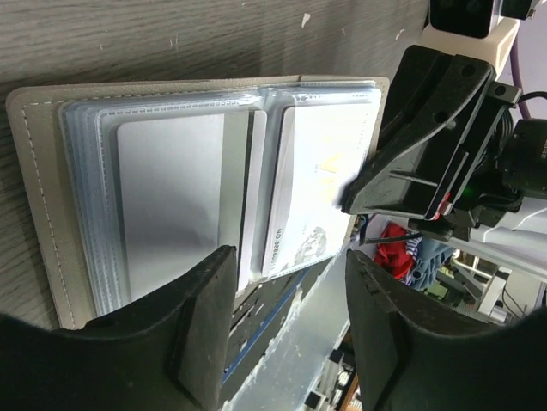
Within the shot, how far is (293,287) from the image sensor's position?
0.381 metres

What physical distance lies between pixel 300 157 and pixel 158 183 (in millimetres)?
65

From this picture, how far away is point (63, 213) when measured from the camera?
0.386 feet

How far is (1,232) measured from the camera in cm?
11.1

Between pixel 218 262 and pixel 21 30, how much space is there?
8.2 cm

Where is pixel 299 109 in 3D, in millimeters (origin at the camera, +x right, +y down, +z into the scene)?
(11, -38, 149)

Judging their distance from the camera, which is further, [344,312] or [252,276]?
[344,312]

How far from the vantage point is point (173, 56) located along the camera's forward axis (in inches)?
5.61

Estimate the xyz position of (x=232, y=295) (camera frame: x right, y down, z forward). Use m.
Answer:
(-0.015, 0.034, 0.140)

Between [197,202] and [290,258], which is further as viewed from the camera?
[290,258]

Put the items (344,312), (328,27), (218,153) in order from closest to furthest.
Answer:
(218,153) → (328,27) → (344,312)

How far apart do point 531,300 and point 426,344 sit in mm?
1057

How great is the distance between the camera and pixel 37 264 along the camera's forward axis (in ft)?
0.410

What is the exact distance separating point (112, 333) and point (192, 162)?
0.070 metres

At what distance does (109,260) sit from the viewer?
125 millimetres

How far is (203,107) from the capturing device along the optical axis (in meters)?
0.119

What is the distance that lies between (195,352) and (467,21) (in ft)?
0.802

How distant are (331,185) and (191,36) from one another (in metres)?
0.090

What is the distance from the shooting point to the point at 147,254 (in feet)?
0.420

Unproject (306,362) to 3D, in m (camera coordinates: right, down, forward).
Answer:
(0.054, 0.255, 0.597)

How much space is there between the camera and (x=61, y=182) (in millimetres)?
113

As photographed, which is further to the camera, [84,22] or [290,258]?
[290,258]

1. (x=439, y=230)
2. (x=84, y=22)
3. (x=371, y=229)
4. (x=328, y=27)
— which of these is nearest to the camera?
(x=84, y=22)
